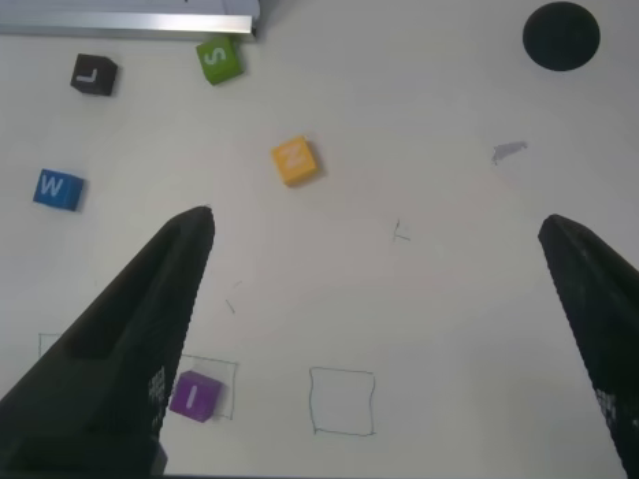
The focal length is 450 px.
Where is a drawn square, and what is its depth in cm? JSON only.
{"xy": [342, 387], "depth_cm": 34.0}
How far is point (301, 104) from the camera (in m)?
0.370
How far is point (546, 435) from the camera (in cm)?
32.2
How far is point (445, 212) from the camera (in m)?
0.348
